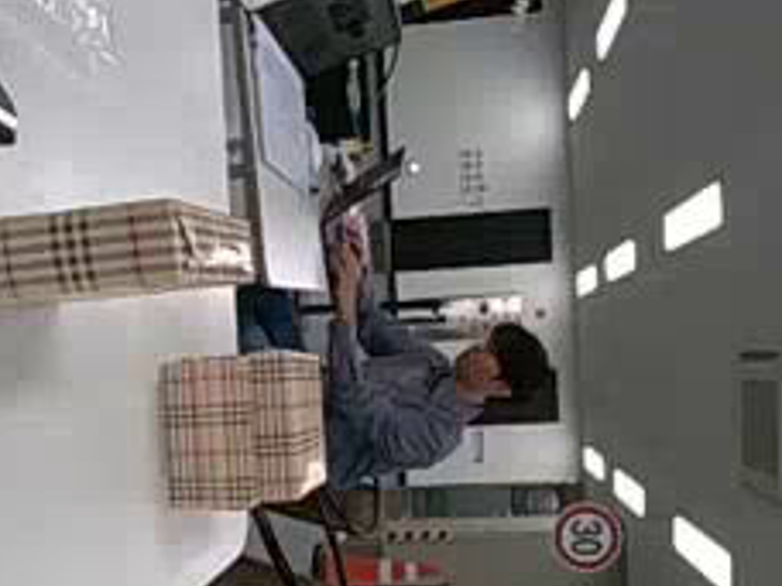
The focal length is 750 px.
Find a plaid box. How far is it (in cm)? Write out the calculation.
Location: (159, 245)
Opposite edges: (78, 209), (88, 294)
Span in the image = √((88 - 78)² + (294 - 209)²) = 86 px
True span ≈ 3.1 cm
Depth = focal length × true span / span in the image = 750 × 3.1 / 86 = 27.0 cm
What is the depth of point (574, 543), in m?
4.933
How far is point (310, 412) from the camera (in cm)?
54.9
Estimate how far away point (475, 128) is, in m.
8.173
